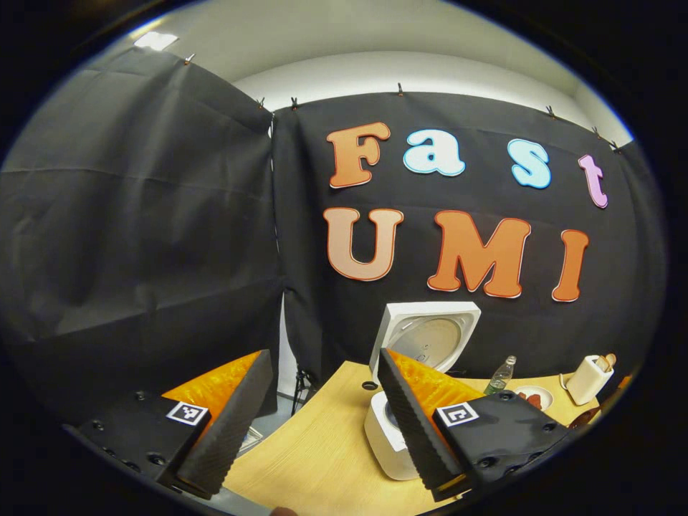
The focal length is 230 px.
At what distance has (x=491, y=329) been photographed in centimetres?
68.8

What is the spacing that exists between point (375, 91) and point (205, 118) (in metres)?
0.76

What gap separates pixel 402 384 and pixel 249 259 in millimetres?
863

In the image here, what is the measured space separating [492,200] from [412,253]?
0.38 metres

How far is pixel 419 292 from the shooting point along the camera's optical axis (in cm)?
80.3

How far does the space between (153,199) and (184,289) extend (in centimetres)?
32.5

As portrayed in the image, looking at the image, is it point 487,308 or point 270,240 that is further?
point 270,240

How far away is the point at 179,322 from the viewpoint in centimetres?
52.8

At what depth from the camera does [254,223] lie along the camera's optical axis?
890mm

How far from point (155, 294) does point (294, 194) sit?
0.76m

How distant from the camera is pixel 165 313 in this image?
485 mm

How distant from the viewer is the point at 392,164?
2.635ft

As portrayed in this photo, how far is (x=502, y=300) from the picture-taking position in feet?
2.20

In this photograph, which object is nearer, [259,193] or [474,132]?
[474,132]

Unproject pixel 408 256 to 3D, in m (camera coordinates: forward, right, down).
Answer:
(0.810, 0.234, -0.007)

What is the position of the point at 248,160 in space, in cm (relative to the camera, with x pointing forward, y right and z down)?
(84.9, -40.7, -48.8)

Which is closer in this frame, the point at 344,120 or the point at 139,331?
the point at 139,331

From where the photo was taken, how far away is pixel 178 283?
54.4 cm

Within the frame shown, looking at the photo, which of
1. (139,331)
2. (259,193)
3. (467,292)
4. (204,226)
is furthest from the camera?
(259,193)

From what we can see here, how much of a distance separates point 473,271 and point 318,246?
0.65 m

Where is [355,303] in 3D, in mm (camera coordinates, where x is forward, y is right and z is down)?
(942, 48, 216)

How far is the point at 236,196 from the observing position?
79.5 centimetres

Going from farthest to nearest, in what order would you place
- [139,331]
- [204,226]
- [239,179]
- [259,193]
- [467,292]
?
1. [259,193]
2. [239,179]
3. [467,292]
4. [204,226]
5. [139,331]
